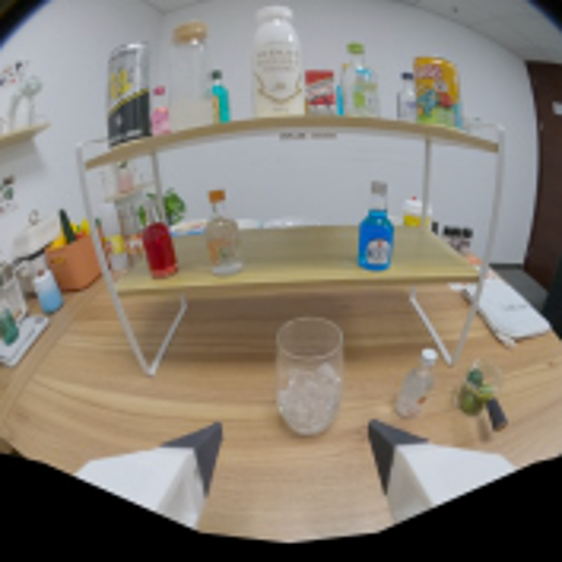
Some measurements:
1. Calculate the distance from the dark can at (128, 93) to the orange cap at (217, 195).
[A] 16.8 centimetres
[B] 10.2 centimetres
[A]
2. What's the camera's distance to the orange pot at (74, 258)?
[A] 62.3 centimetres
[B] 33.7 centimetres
[A]
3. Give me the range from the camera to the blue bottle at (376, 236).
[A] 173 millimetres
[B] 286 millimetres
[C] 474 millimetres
[B]
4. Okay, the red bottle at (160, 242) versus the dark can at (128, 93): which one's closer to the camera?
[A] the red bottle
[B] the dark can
[B]
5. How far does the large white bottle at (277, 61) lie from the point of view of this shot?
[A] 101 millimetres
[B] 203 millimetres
[B]
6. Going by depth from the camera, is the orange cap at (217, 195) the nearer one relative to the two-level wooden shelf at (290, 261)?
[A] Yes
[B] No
[A]
